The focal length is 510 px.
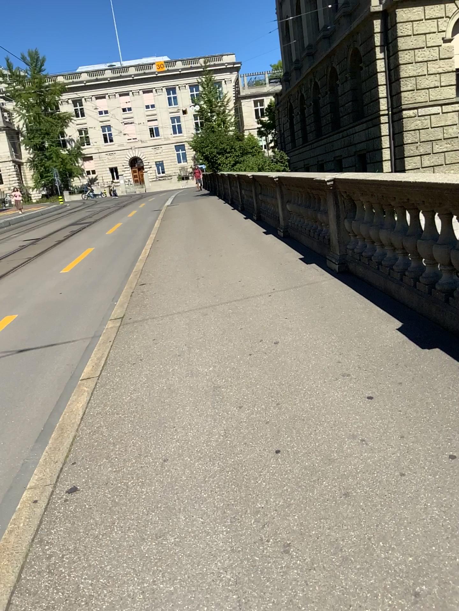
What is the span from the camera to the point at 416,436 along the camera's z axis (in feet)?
7.96

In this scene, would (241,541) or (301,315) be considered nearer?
(241,541)

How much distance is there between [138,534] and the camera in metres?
2.09

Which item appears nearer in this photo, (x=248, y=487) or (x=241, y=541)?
(x=241, y=541)

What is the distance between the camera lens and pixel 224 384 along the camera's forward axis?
134 inches

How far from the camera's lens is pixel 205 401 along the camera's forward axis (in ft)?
10.5

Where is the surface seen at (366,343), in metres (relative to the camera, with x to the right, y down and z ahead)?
(0.97, 0.29, 3.65)

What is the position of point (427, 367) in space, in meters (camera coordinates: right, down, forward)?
(1.21, 0.39, 3.12)

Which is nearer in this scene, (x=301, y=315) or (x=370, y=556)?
(x=370, y=556)

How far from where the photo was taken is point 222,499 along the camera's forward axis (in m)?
2.23

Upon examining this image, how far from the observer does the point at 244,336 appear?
4.23 m

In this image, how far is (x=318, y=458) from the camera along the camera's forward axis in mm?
2393

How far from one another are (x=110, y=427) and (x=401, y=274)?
8.81 feet

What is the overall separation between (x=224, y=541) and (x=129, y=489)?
2.08 feet

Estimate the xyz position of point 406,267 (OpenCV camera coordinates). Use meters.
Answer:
(1.46, -0.30, 4.23)

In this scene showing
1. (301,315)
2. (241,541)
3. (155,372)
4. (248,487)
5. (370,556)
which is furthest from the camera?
(301,315)

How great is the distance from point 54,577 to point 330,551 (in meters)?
1.04

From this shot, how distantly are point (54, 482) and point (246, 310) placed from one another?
268cm

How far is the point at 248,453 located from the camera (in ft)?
8.33

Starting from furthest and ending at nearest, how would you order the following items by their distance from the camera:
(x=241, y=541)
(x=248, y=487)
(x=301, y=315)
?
(x=301, y=315) → (x=248, y=487) → (x=241, y=541)

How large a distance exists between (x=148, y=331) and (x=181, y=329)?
33 cm

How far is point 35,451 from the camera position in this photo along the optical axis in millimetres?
3160

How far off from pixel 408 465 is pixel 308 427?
586 millimetres
